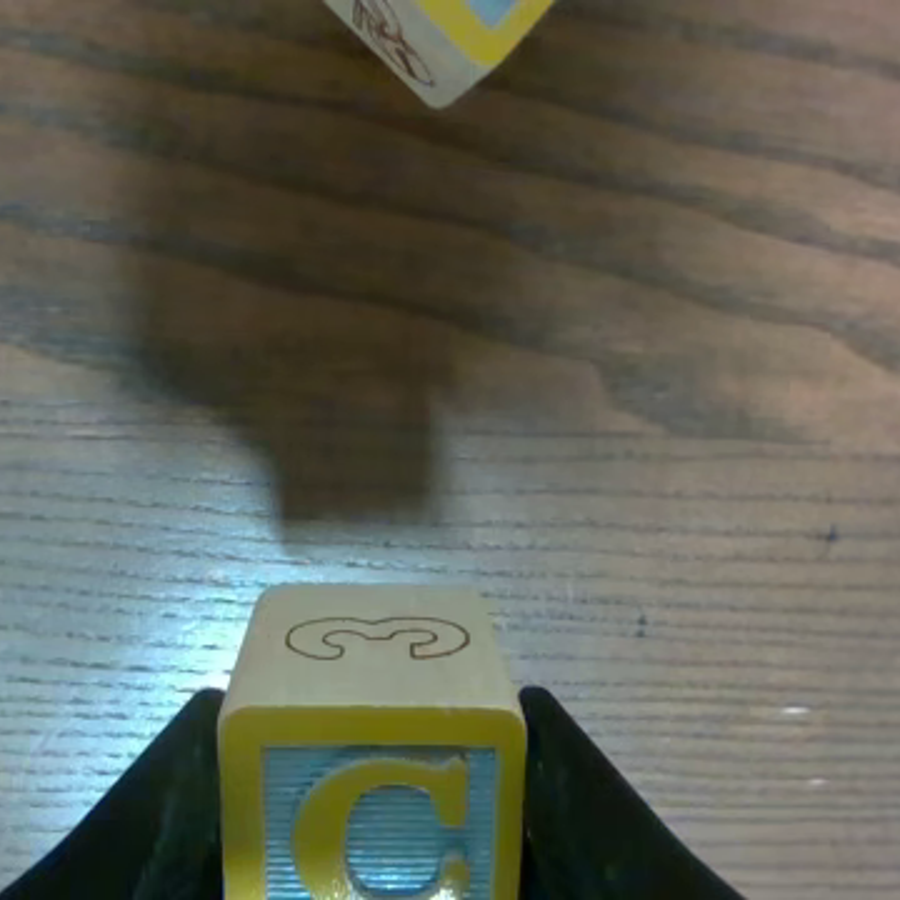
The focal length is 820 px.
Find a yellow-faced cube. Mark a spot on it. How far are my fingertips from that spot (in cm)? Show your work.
Where the fingertips would meet: at (347, 737), depth ≈ 9.5 cm
Yellow-faced cube: at (368, 726), depth ≈ 7.5 cm
Ahead = object depth − fingertip depth = 7.5 − 9.5 = -2.0 cm
Right of the fingertips ≈ 0.2 cm
Down from the fingertips ≈ -0.8 cm
Straight-line distance = √(ahead² + right² + down²) = √((-2.0)² + 0.2² + (-0.8)²) = 2.2 cm
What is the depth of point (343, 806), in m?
0.077
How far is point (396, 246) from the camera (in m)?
0.127
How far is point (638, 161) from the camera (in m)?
0.128
